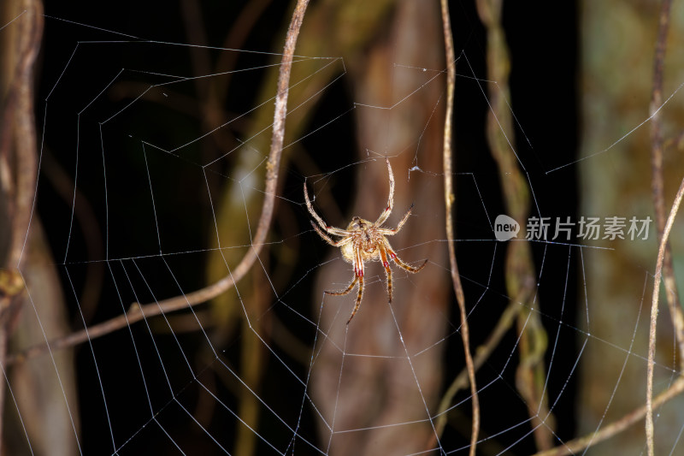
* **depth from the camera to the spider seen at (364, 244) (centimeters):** 26
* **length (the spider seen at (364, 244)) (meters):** 0.05
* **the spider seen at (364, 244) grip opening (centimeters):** 3
